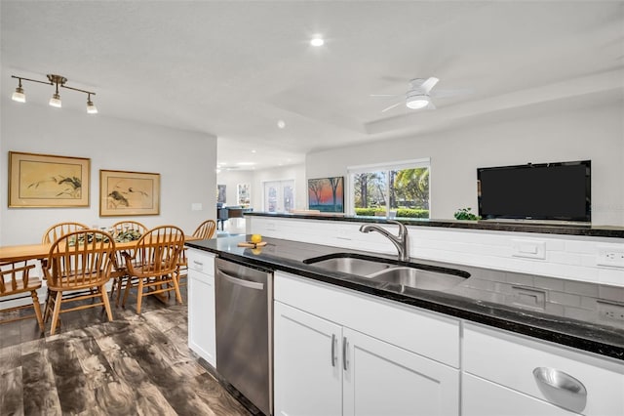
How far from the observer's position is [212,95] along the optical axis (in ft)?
11.2

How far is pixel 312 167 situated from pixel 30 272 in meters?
5.39

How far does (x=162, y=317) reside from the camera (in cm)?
310

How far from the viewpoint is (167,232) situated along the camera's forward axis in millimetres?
4727

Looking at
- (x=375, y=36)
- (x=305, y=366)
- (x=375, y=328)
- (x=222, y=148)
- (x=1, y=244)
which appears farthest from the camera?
(x=222, y=148)

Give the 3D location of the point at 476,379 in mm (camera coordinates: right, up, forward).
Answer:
(473, -493, 874)

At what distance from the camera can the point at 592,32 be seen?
7.80 feet

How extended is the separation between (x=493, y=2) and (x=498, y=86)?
1850mm

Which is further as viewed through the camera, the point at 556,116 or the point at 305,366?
the point at 556,116

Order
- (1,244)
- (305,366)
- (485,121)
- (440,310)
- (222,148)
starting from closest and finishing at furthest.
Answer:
(440,310)
(305,366)
(1,244)
(485,121)
(222,148)

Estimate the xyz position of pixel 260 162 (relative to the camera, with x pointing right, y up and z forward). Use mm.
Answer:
(-1617, 1432, 9578)

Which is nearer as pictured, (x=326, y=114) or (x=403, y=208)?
(x=326, y=114)

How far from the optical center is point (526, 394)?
0.79 metres

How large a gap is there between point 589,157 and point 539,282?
3.87m

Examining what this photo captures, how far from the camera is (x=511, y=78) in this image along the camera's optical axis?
327cm

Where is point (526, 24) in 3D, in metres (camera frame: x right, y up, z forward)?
(1.59, 1.35, 2.24)

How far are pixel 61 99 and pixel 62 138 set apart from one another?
2.05 feet

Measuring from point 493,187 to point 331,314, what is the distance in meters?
4.23

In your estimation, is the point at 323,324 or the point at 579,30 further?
the point at 579,30

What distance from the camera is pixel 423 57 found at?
107 inches

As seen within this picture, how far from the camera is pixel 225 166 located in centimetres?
1065

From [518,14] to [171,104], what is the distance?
11.5ft

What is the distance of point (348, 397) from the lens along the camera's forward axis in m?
1.21
